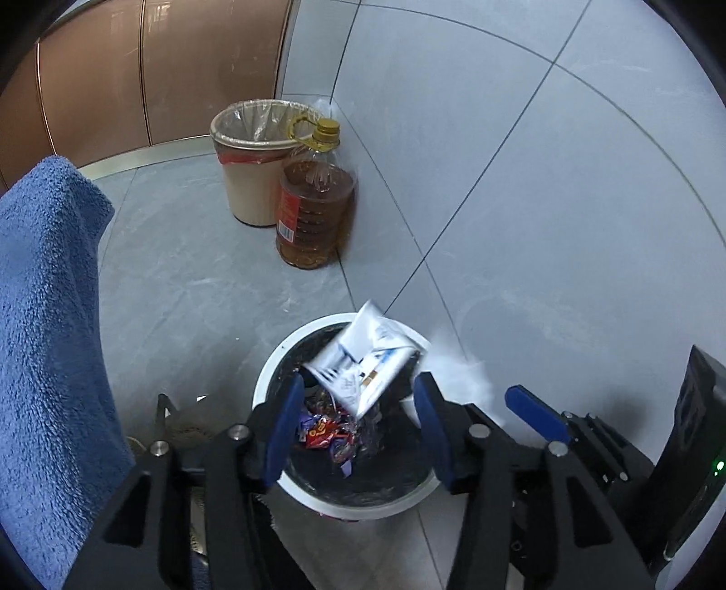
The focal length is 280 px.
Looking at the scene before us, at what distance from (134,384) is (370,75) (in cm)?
78.8

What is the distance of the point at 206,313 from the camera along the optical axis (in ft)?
1.812

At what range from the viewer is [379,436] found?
1.312 feet

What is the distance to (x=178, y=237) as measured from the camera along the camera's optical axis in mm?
620

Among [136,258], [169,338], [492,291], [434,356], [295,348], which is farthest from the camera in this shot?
[136,258]

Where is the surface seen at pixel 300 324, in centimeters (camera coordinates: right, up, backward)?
(-13.0, -4.1, -60.5)

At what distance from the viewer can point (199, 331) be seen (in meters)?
0.528

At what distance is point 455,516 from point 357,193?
0.717 metres

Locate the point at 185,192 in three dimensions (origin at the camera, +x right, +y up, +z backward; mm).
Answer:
(-545, 354, -699)

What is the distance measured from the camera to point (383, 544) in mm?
403

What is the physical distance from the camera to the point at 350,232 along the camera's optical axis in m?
0.621

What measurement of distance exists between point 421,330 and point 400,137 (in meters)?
0.300

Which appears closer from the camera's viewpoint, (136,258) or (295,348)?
(295,348)

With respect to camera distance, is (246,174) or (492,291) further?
(246,174)

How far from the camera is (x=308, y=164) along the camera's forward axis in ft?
1.656

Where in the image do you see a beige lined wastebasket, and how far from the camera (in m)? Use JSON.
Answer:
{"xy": [252, 182], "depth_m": 0.545}

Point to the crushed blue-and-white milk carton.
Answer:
[363,359]

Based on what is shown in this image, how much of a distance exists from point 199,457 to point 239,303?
57.0 cm

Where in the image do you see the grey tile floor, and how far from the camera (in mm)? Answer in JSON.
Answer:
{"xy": [191, 282], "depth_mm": 575}

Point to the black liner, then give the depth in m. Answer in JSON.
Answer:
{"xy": [397, 465], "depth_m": 0.344}

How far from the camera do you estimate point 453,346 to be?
1.120ft

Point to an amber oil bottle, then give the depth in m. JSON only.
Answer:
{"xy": [316, 211], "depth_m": 0.520}
